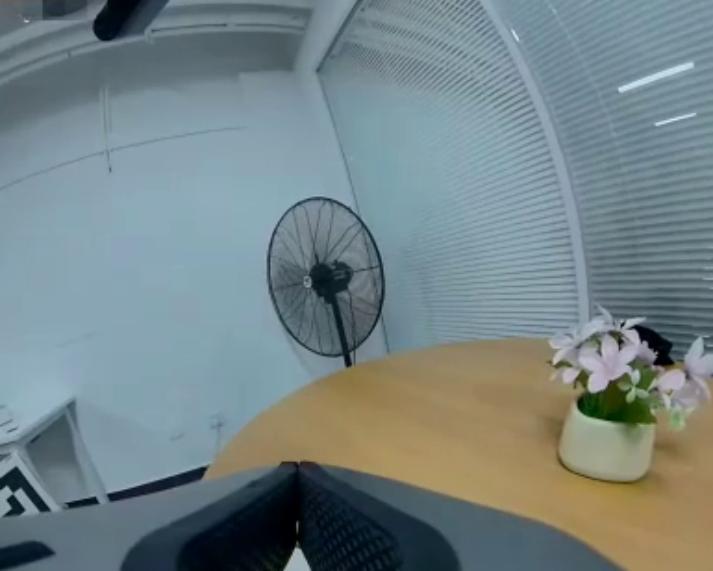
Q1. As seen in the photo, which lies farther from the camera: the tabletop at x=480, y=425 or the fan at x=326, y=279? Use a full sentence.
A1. Looking at the tabletop at x=480, y=425 and the fan at x=326, y=279, the one further back is the fan.

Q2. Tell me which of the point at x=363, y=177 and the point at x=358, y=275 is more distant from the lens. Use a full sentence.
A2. Of the point at x=363, y=177 and the point at x=358, y=275, the one farther from the camera is the point at x=363, y=177.

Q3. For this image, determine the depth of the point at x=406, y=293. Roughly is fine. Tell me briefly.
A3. The depth of the point at x=406, y=293 is 1.5 m.

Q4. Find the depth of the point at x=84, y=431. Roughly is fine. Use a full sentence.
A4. From where the picture was taken, the point at x=84, y=431 is about 1.0 m away.

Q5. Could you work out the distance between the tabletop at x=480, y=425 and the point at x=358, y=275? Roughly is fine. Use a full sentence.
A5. The distance separating the tabletop at x=480, y=425 and the point at x=358, y=275 is roughly 1.0 m.

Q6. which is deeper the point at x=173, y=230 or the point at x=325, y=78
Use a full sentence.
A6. Depth comparison of the point at x=173, y=230 and the point at x=325, y=78: the farther is the point at x=325, y=78.

